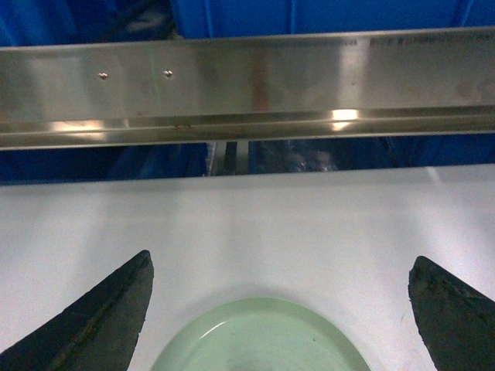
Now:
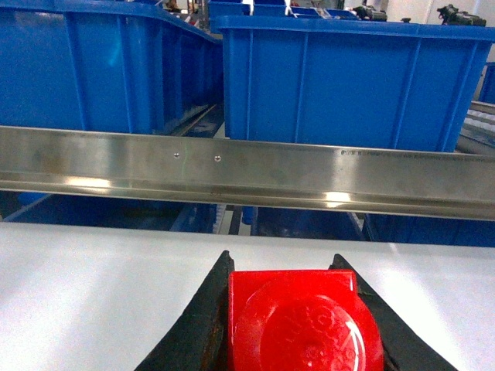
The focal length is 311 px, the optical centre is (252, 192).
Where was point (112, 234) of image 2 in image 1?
[61, 192]
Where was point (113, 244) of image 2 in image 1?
[62, 206]
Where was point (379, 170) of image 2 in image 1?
[430, 67]
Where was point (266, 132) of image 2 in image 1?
[242, 19]
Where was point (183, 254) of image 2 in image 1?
[154, 212]
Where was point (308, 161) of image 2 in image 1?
[314, 63]
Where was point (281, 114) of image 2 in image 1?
out of view
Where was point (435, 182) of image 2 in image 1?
out of view
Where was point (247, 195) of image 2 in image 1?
[226, 127]
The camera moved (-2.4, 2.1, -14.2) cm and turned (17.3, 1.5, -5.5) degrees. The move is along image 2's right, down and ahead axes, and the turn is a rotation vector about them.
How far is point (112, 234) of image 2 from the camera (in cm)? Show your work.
In image 1: (61, 192)
Lens distortion: small
Without the rotation = (61, 192) rotated by (-17.3, -1.5, 5.5) degrees = (38, 269)
Parallax in x = 38 - 112 = -74 px
Pixels from centre = 38 - 252 = -214 px
Depth = (focal length × move right - pixels from centre × move ahead) / parallax = (311 × (-2.4) - (-214) × (-14.2)) / (-74) = (-746.4 - 3038.8) / (-74) = -3785.2 / (-74) = 51.2 cm
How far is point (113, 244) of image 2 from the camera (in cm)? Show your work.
In image 1: (62, 206)
Lens distortion: small
Without the rotation = (62, 206) rotated by (-17.3, -1.5, 5.5) degrees = (35, 285)
Parallax in x = 35 - 113 = -78 px
Pixels from centre = 35 - 252 = -217 px
Depth = (focal length × move right - pixels from centre × move ahead) / parallax = (311 × (-2.4) - (-217) × (-14.2)) / (-78) = (-746.4 - 3081.4) / (-78) = -3827.8 / (-78) = 49.1 cm
